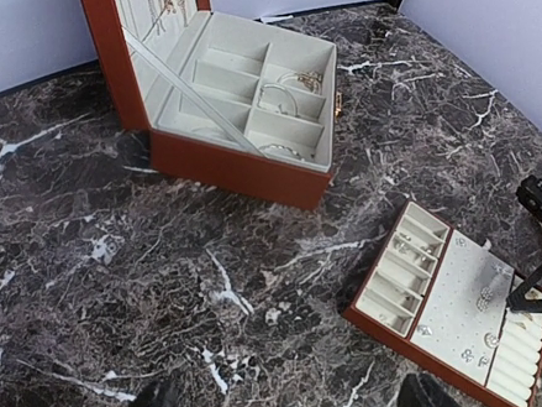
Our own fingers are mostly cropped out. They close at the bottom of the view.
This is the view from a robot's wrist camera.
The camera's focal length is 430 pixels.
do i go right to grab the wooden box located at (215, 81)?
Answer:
no
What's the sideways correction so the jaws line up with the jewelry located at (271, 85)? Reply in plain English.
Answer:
From here, 1.7 centimetres left.
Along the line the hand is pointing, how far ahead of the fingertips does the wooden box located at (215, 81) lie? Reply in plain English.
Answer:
Close to 44.0 centimetres.
